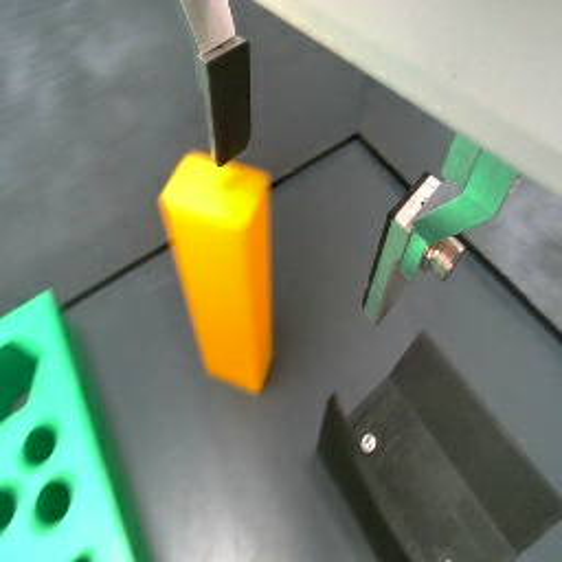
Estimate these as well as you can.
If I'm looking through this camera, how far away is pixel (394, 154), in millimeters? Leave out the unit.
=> 403
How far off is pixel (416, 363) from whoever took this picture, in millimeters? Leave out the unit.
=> 272
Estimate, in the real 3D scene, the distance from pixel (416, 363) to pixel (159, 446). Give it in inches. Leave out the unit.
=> 8.2
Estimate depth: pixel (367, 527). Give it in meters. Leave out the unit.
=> 0.225
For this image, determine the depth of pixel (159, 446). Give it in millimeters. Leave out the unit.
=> 267
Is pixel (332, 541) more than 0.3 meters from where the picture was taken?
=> No.
